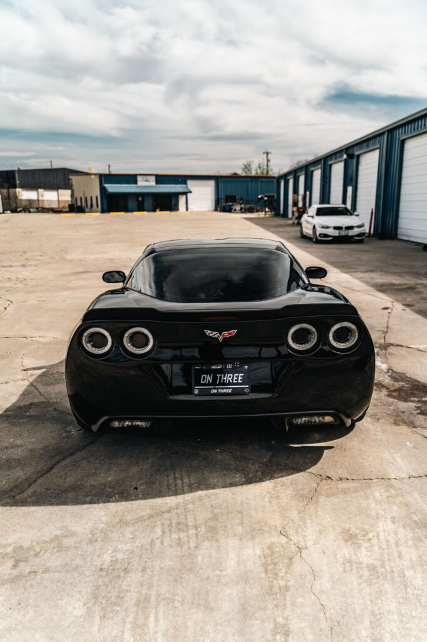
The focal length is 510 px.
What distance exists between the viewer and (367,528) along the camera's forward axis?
8.08 ft

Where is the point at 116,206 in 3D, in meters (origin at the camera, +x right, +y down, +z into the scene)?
(-11.63, -13.65, 60.84)

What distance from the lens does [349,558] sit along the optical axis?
226 cm

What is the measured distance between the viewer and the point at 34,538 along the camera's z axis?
2.42 meters

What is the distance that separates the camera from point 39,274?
1284 cm

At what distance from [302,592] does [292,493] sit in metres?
0.74

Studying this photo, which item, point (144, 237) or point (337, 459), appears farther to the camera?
point (144, 237)

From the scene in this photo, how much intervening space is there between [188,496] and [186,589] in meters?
0.70

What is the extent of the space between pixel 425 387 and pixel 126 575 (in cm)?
321

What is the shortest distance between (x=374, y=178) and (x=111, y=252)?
13345 millimetres

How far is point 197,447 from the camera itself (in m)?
3.32

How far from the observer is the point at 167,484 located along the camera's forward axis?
287 cm

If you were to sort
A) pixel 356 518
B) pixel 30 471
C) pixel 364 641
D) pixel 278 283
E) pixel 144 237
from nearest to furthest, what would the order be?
pixel 364 641 < pixel 356 518 < pixel 30 471 < pixel 278 283 < pixel 144 237

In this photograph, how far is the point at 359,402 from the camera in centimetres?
302

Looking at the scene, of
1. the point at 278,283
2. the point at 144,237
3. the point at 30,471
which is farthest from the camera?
the point at 144,237

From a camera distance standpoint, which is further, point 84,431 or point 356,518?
point 84,431

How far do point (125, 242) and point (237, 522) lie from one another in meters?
19.8

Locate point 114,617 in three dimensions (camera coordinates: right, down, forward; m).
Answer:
(-0.38, 1.13, 1.94)

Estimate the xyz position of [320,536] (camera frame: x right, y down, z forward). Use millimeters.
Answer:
(505, 1020, 2408)

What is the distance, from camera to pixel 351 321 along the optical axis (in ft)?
9.73

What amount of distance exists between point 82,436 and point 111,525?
1.12 m

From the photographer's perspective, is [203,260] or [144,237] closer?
[203,260]

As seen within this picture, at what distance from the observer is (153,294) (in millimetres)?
3455
